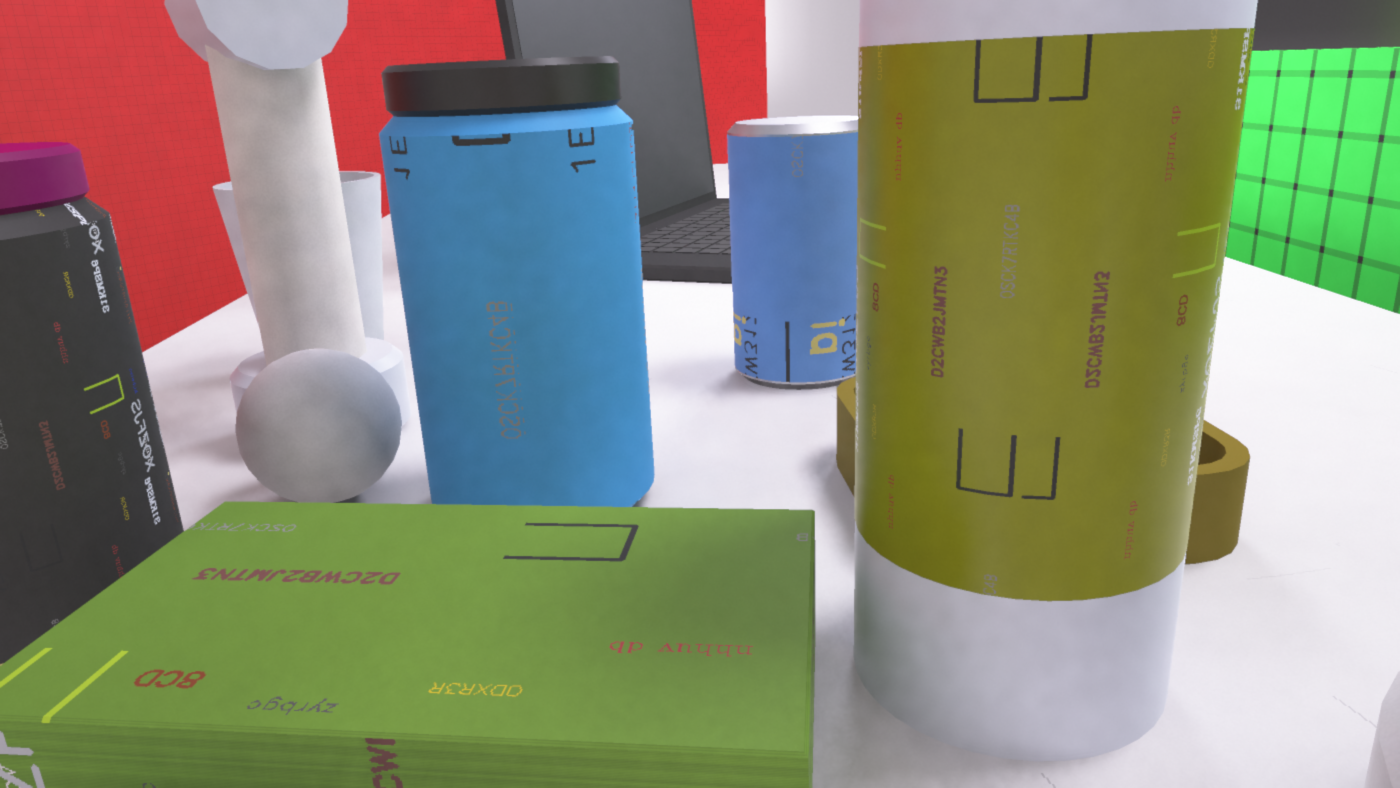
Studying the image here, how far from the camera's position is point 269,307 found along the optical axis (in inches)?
15.70

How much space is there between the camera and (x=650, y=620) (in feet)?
0.684

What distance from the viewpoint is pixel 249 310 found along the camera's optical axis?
2.226 feet

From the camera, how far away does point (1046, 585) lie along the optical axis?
200 mm

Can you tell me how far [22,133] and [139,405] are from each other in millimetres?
2710

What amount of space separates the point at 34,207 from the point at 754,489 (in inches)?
9.20

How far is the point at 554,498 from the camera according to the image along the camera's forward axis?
1.038 ft

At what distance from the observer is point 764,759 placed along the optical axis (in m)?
0.167

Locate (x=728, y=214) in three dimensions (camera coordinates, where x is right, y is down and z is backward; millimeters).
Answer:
(27, -171, -927)

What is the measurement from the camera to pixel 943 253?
0.619ft

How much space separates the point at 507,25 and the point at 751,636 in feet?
1.966

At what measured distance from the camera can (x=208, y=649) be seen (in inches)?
8.08

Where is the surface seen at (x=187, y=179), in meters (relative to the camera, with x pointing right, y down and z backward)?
(-1.460, -0.611, -2.780)

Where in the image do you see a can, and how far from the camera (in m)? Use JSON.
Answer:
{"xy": [794, 249], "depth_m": 0.438}

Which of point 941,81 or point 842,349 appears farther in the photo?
point 842,349

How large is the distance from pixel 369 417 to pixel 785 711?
0.709ft

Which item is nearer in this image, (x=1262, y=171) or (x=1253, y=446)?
(x=1253, y=446)

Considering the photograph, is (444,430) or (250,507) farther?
(444,430)
